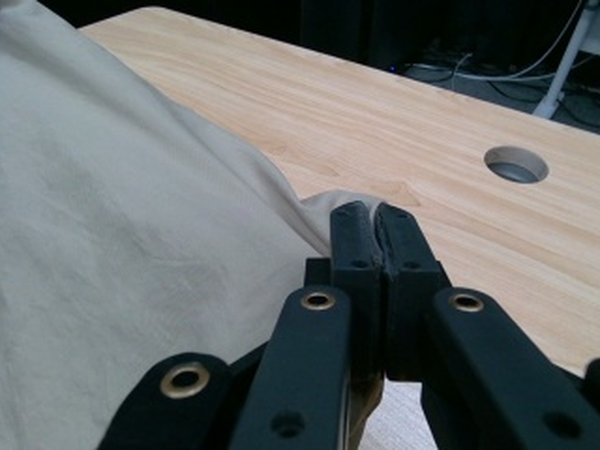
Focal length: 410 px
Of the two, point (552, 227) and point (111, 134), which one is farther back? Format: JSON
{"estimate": "point (552, 227)"}

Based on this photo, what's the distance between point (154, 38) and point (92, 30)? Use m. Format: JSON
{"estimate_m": 0.084}

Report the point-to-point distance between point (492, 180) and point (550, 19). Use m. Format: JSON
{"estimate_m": 1.787}

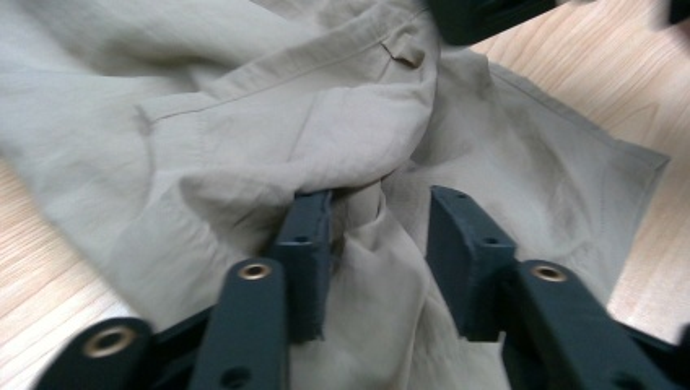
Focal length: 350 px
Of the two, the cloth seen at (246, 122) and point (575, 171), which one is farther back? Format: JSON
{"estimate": "point (575, 171)"}

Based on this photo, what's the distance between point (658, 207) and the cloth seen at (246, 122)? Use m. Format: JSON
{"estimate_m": 0.200}

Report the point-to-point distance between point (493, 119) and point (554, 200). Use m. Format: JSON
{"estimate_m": 0.051}

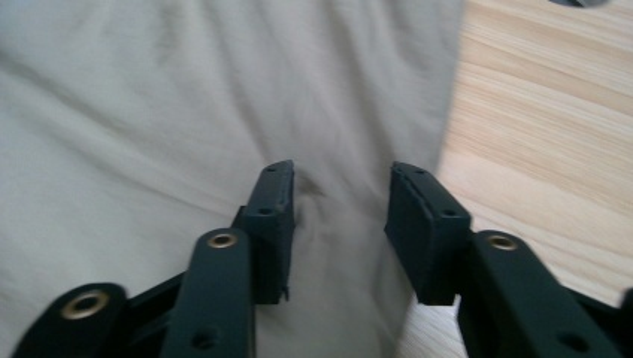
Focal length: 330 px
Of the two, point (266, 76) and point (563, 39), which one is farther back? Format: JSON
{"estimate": "point (563, 39)"}

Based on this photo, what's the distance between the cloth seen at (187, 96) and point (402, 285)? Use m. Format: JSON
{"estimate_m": 0.111}

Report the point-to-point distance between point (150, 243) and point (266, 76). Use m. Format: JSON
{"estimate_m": 0.082}

